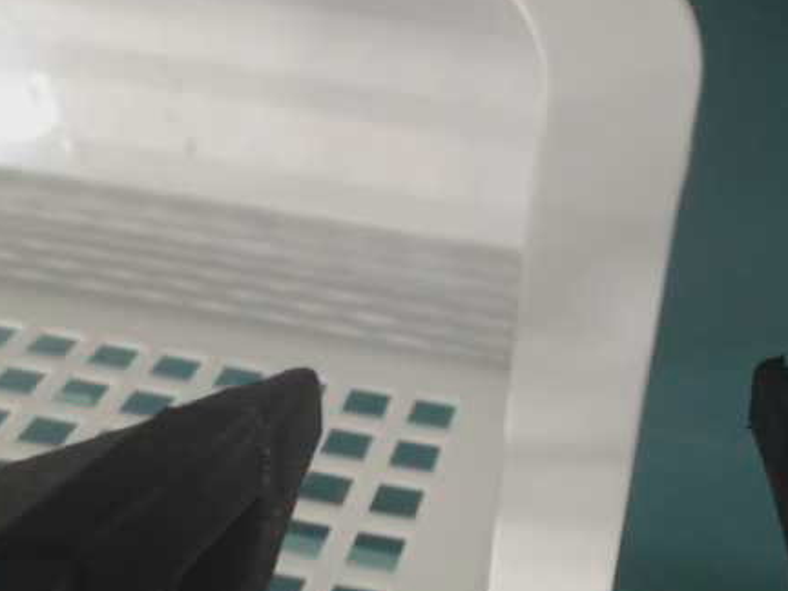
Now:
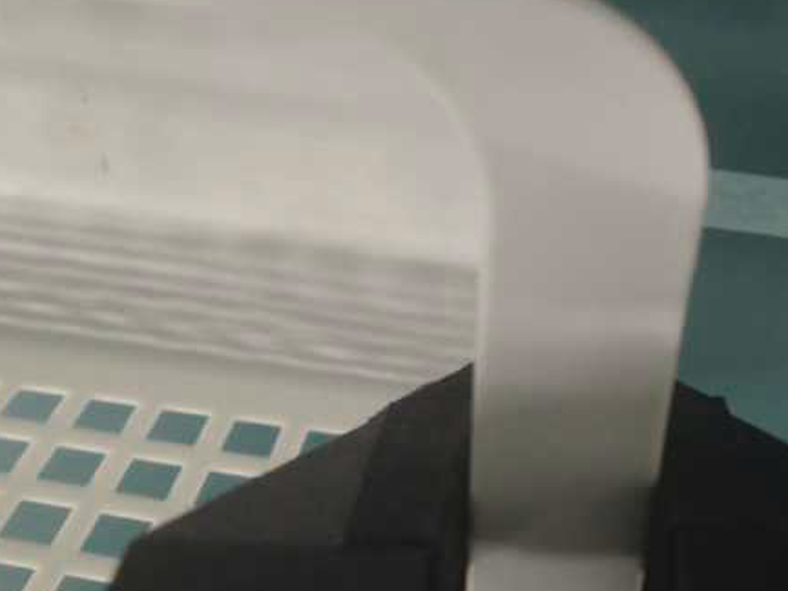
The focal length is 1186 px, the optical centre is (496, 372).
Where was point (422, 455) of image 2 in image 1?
on the gripper
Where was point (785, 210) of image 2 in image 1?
out of view
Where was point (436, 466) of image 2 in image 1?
on the gripper
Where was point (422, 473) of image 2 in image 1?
on the gripper
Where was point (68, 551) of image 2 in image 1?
out of view
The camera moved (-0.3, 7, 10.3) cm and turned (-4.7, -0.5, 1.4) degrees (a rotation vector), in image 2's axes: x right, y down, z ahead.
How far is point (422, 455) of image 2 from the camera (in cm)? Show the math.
Match in image 1: it moves with the camera, so can't triangulate
Depth by eye ≈ 11.4 cm
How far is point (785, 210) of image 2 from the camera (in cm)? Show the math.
Match in image 1: out of view, so can't triangulate
Depth by eye ≈ 21.7 cm
